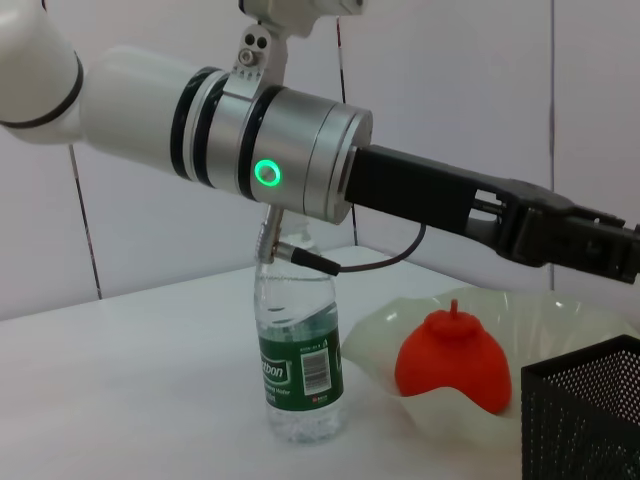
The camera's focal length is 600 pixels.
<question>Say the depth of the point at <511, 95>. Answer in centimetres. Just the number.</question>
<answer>65.1</answer>
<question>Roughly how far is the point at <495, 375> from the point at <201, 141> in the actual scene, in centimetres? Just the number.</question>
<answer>27.8</answer>
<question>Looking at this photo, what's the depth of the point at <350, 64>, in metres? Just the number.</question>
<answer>0.897</answer>
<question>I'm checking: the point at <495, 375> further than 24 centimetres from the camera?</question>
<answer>yes</answer>
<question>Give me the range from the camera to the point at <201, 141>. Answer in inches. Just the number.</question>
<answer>11.9</answer>
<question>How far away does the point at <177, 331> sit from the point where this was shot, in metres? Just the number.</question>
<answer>0.682</answer>
